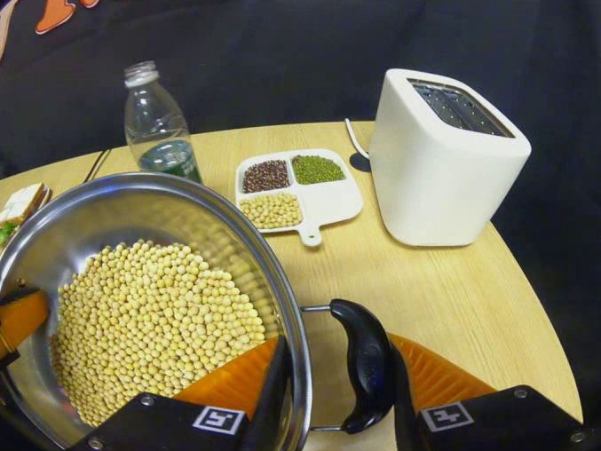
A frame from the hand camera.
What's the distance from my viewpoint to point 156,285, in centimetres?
18.1
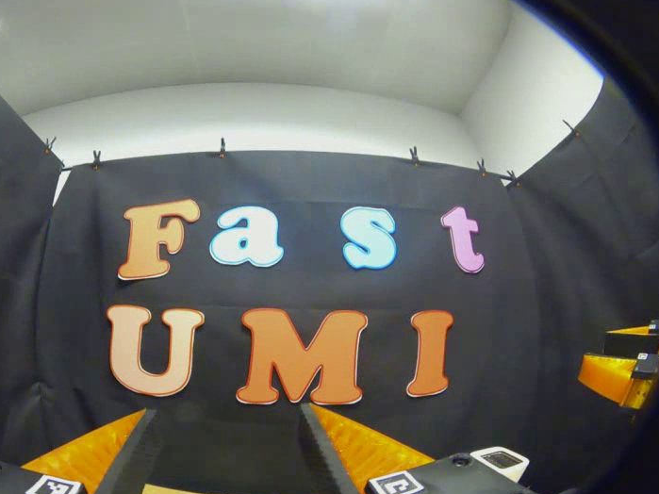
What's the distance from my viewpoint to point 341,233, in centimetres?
96.7
